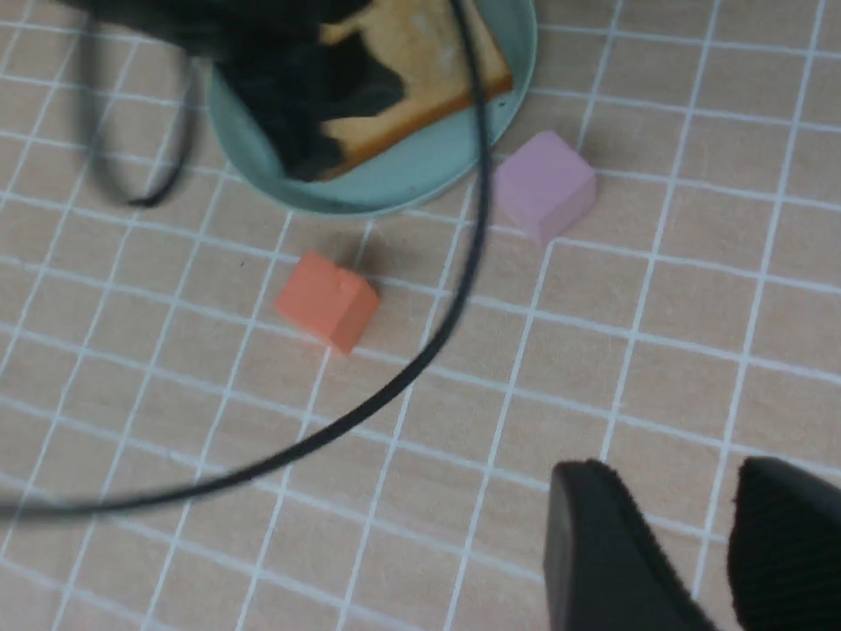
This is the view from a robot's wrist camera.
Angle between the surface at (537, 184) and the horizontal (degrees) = 1
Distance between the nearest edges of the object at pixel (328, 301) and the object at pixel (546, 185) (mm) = 74
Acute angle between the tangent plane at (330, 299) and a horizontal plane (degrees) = 4
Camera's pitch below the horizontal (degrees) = 68
